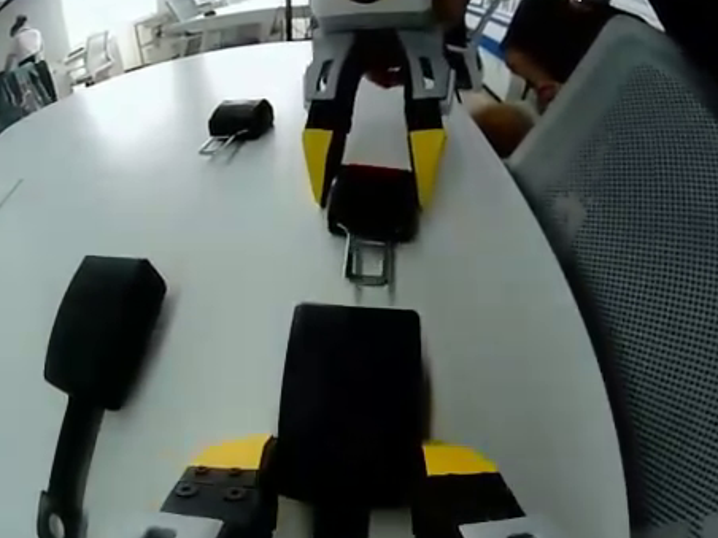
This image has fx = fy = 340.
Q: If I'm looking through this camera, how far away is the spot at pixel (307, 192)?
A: 22.0 centimeters
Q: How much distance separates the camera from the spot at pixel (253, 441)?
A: 9.5 centimeters
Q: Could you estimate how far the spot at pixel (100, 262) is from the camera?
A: 13.5 centimeters
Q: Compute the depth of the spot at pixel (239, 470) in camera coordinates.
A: 7.3 centimeters
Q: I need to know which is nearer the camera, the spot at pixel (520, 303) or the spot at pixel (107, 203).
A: the spot at pixel (520, 303)
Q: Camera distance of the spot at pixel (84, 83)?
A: 231.4 centimeters
